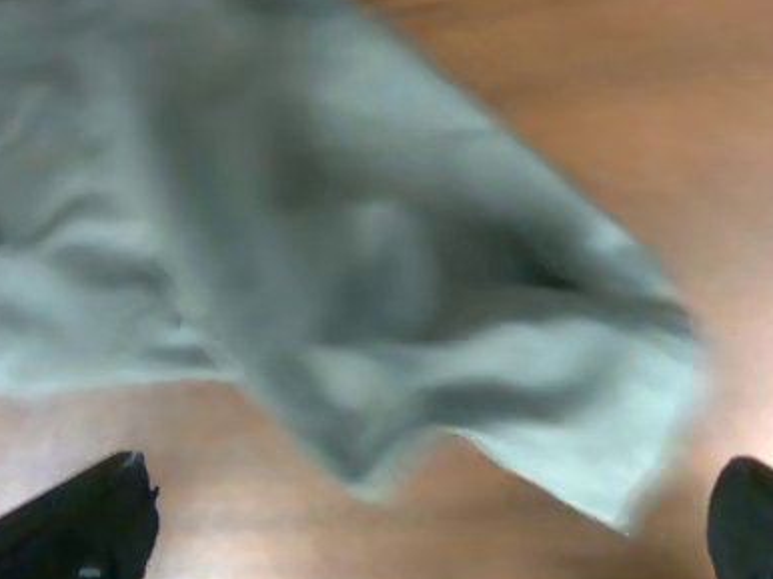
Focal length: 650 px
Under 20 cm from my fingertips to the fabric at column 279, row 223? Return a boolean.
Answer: false
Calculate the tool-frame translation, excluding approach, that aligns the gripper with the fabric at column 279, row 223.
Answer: 7.5 cm to the left; 4.8 cm down
